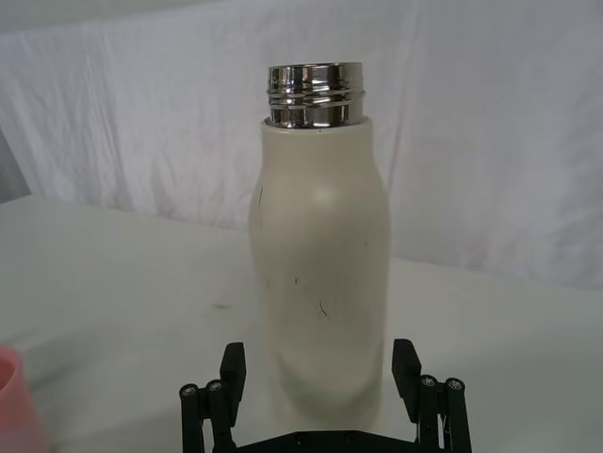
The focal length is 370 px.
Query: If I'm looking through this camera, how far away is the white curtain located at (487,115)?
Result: 16.1 inches
